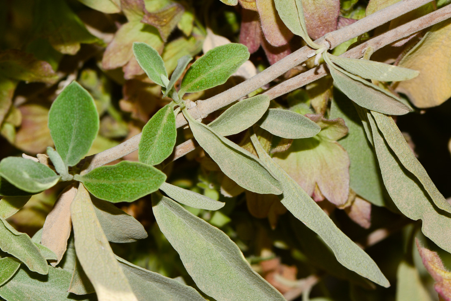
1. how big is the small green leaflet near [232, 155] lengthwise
0.035 m
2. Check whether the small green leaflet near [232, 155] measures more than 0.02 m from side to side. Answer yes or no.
no
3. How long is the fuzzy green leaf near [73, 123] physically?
0.022 m
